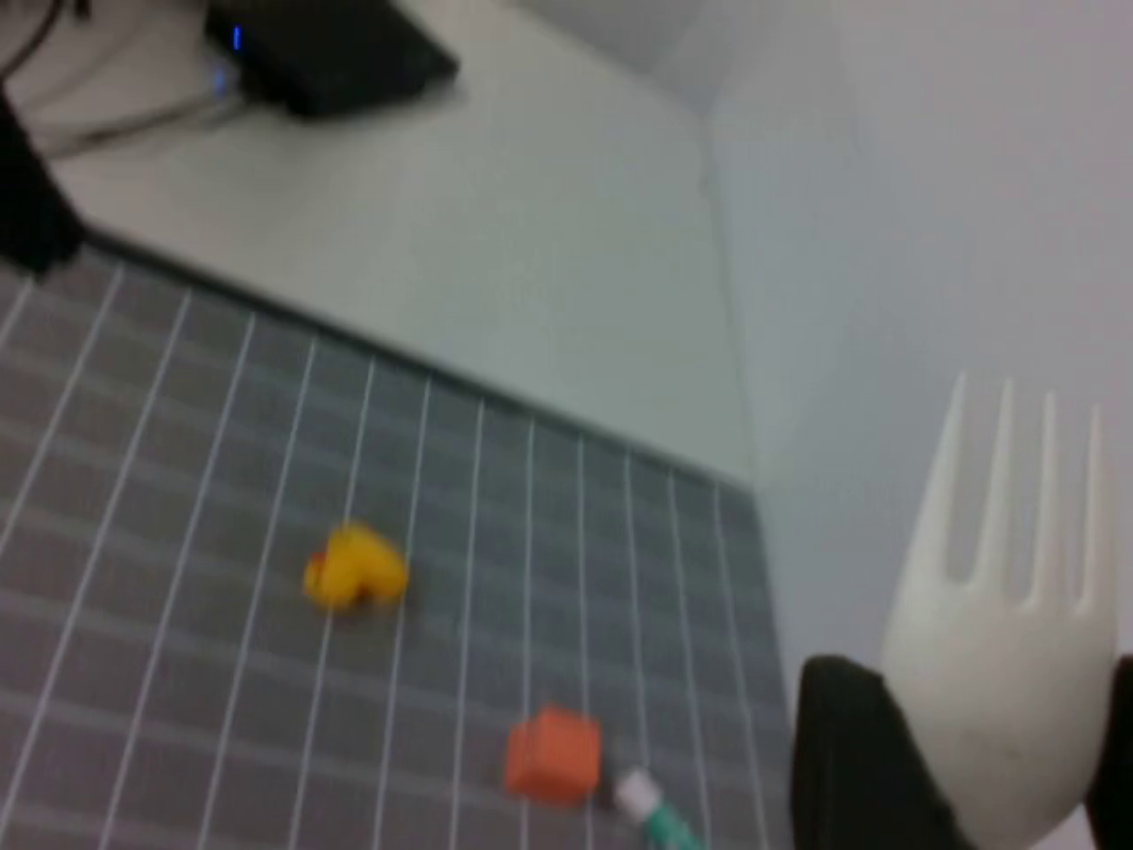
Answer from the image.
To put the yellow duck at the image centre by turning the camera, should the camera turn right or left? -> Left
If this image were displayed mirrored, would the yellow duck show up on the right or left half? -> Right
